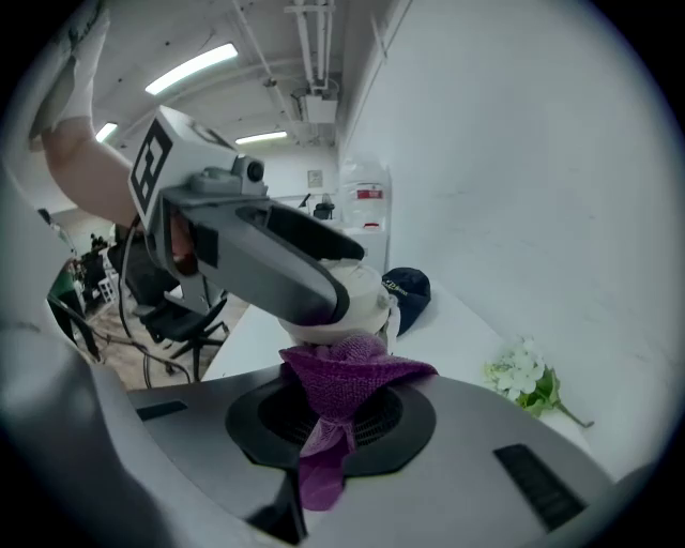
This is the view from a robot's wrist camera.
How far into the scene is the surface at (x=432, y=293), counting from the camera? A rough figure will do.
48 cm
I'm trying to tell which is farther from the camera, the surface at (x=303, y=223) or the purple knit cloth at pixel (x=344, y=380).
the surface at (x=303, y=223)
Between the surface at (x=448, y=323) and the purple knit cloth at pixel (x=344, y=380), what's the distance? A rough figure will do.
38 cm
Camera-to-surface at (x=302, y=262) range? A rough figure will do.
7 cm
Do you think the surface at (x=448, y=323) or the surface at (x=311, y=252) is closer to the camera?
the surface at (x=311, y=252)
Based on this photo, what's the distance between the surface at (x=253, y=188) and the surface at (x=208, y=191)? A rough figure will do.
5 cm
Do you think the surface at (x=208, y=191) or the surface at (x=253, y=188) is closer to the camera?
the surface at (x=208, y=191)
